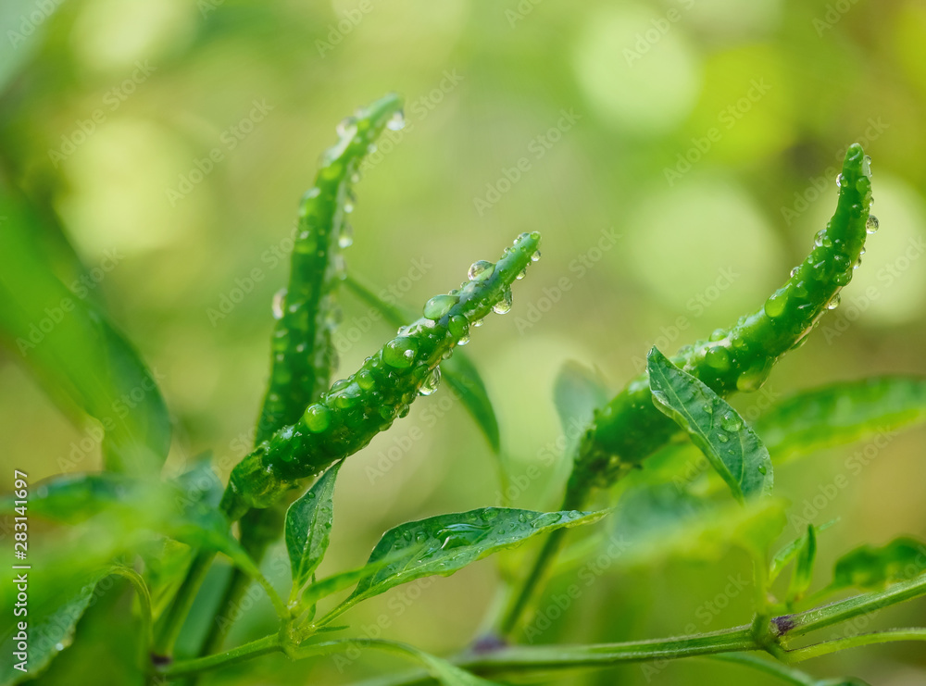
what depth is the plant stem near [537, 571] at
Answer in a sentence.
The estimated depth of the plant stem near [537, 571] from the camera is 14.2 cm.
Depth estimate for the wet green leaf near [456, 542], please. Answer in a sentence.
The range from the camera to the wet green leaf near [456, 542] is 11.3 cm.
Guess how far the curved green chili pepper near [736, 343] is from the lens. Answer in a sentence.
The range from the camera to the curved green chili pepper near [736, 343] is 12.1 cm.
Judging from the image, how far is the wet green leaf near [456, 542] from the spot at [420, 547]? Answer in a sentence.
The direct distance between the wet green leaf near [456, 542] and the spot at [420, 547] works out to 0.4 cm.
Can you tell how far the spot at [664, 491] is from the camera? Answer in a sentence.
The z-distance from the camera to the spot at [664, 491] is 15.0 cm.
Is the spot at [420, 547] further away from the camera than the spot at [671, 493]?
no
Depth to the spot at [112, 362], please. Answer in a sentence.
The depth of the spot at [112, 362] is 13.9 cm.
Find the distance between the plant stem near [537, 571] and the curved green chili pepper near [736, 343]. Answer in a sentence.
A string stretched from the plant stem near [537, 571] to the curved green chili pepper near [736, 343] would measure 4.0 cm.
